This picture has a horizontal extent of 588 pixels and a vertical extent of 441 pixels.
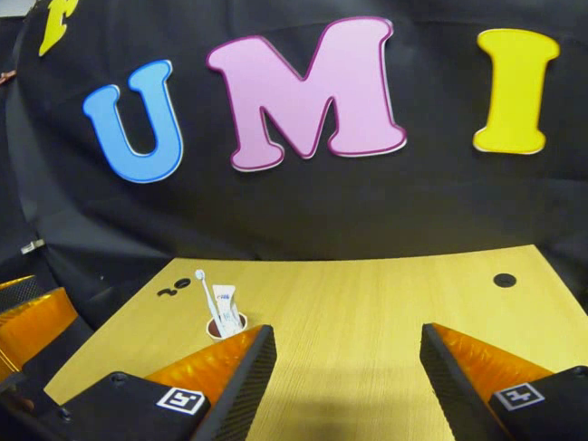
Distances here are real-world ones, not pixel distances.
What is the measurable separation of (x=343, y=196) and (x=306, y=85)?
0.283 metres

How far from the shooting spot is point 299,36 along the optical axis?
45.0 centimetres

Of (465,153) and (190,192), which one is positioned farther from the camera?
(190,192)

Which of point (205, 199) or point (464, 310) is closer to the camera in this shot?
point (464, 310)

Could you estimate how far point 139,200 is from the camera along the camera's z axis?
0.792 m

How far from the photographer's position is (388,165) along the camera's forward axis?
569 millimetres

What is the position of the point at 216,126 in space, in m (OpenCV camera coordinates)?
(-0.173, -0.223, 0.584)

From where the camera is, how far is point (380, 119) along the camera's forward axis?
0.513 metres

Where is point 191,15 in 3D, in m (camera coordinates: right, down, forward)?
(-0.244, -0.474, 0.445)

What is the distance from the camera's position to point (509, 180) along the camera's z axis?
1.685ft

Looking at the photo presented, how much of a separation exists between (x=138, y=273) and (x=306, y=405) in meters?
0.825

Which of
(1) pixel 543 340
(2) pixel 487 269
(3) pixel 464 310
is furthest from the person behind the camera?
(2) pixel 487 269

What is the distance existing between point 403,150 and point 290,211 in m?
0.307

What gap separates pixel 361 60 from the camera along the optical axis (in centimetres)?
45.5

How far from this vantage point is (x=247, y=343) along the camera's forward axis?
0.425ft

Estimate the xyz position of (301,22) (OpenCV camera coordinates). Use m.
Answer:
(-0.005, -0.417, 0.431)

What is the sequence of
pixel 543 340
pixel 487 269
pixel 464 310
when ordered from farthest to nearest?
pixel 487 269, pixel 464 310, pixel 543 340

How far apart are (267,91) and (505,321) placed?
0.703 metres

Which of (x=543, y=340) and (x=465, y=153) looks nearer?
(x=543, y=340)

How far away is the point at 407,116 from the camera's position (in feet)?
1.636

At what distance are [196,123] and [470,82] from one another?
57.6cm

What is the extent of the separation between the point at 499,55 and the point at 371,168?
0.385 meters

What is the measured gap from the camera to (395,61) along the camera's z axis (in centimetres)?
44.1
